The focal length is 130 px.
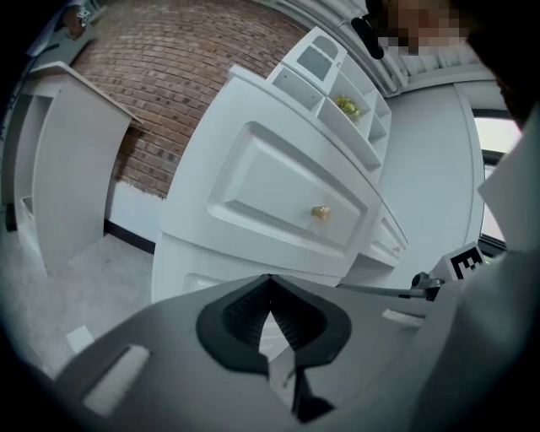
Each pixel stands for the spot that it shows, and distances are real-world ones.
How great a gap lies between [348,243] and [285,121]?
0.832 feet

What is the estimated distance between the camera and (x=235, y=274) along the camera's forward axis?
0.18m

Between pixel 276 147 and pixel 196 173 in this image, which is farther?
pixel 276 147

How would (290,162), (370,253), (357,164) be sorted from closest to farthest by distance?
1. (290,162)
2. (357,164)
3. (370,253)

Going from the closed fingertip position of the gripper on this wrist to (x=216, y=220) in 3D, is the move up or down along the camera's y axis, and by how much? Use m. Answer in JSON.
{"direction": "up", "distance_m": 0.045}

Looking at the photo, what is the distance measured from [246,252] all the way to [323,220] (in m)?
0.13

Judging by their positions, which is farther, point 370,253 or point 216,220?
point 370,253

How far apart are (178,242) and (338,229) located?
10.18 inches

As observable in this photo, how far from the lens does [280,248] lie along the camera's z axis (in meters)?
0.18

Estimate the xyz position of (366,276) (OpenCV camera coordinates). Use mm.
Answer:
(612, 402, 649)

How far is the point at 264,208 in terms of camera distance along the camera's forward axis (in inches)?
6.39

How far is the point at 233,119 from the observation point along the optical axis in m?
0.12

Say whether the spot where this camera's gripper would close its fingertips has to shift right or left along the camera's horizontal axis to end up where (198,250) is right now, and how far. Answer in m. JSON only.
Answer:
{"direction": "left", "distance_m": 0.104}

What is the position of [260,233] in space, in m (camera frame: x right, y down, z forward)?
(-0.014, 0.027, 0.169)

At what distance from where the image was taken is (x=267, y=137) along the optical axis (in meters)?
0.14

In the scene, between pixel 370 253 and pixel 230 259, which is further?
pixel 370 253

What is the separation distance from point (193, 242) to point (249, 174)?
0.11 metres

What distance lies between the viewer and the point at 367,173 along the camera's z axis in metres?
0.22

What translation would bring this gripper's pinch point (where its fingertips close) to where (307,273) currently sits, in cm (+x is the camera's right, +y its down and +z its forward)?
(6.3, 6.2, 11.5)

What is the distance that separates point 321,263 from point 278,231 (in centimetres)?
12.1

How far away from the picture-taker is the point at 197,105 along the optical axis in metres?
0.57

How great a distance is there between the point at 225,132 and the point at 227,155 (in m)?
0.03

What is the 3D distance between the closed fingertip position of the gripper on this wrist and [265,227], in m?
0.07

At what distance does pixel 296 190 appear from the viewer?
0.17 meters

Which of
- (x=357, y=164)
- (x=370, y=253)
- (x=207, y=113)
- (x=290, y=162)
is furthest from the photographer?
(x=370, y=253)

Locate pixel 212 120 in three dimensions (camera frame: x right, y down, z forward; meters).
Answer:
(-0.065, -0.105, 0.117)

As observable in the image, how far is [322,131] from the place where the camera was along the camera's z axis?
0.541 ft
